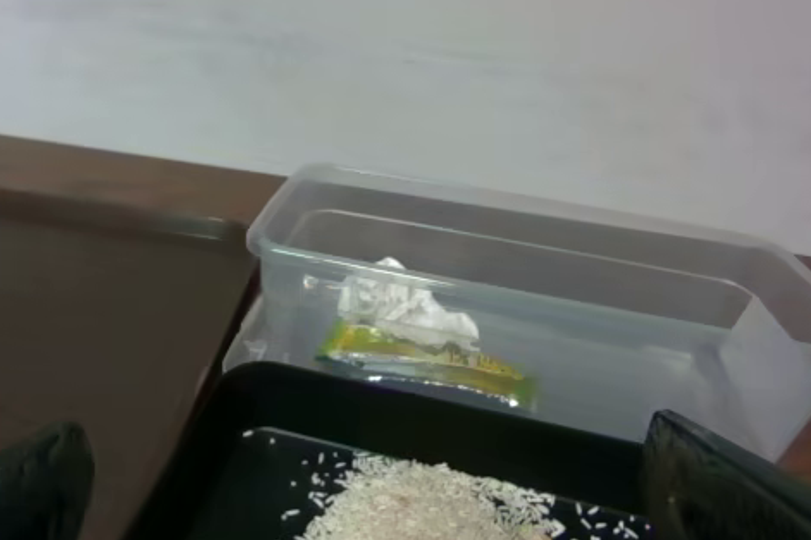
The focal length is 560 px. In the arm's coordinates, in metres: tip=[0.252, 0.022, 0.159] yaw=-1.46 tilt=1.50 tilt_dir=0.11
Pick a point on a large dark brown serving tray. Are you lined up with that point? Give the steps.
Large dark brown serving tray: at (18, 312)
Going straight down, the gripper lands: below the image
Error right in the image ~ -0.220 m
Error up in the image ~ 0.246 m
Image right, in the arm's axes = (cos(yaw), sin(yaw)) = (cos(-1.46), sin(-1.46)) = (0.111, -0.994)
Image up, in the arm's axes = (-sin(yaw), cos(yaw)) = (0.994, 0.111)
Move = error right * image right + error up * image up = -0.220 * (0.111, -0.994) + 0.246 * (0.994, 0.111) = (0.220, 0.246) m
Target = tip + move = (0.252, 0.022) + (0.220, 0.246) = (0.472, 0.268) m
Distance to move = sqrt(0.220**2 + 0.246**2) = 0.330 m
Lined up (within 0.02 m)? 0.330 >= 0.02, so no
